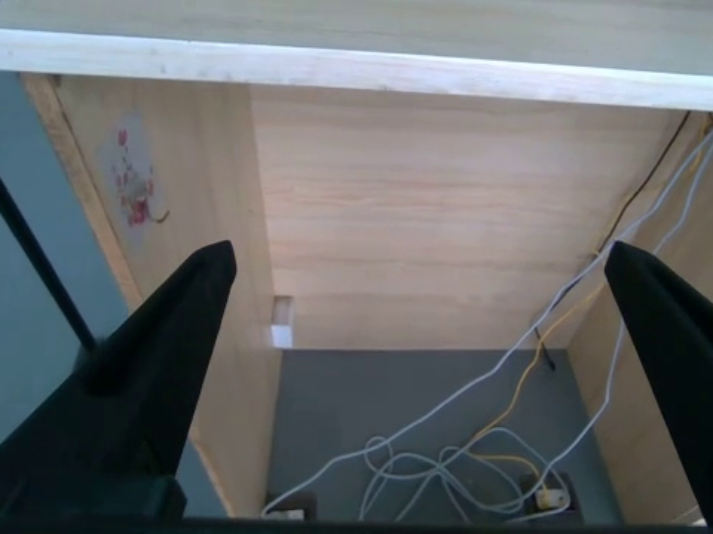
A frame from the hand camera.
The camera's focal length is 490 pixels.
### Along the viewing direction, how far away is the point at (476, 64)? In cm, please. Round it.
20cm

### Along the viewing direction, how far away is the point at (375, 358)? In cm, please. Round it.
125cm

### Along the viewing direction, how far away is the point at (342, 254)? In cm, please. Round it.
102cm

### Along the viewing direction, how far away is the point at (378, 374)? In cm, please. Round it.
123cm

